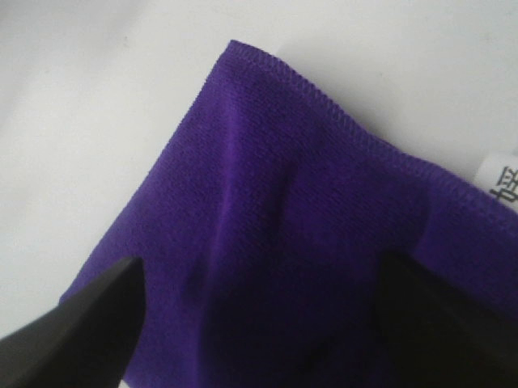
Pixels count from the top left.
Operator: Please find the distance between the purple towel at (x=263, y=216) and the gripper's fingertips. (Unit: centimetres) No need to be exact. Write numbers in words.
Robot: Two centimetres.
